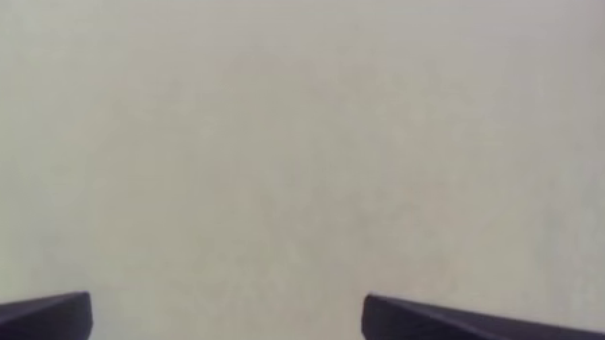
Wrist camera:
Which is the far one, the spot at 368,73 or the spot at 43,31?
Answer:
The spot at 368,73 lies farther out.
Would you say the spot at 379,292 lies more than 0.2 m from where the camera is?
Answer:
Yep.
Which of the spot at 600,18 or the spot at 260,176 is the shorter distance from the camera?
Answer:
It's the spot at 260,176.
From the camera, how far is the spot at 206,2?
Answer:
That's 0.324 m.
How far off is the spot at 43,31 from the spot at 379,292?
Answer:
Straight line: 0.315 m.
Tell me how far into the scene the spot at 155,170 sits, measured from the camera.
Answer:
Its depth is about 0.302 m.
